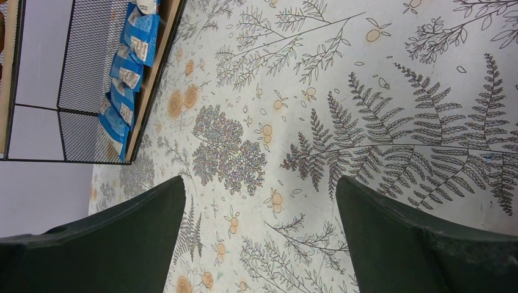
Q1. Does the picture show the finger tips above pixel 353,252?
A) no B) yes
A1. B

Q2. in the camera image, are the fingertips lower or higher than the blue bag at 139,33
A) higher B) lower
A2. B

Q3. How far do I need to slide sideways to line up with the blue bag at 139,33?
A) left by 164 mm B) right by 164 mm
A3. A

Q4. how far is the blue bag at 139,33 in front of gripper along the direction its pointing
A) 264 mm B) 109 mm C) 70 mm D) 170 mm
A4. A

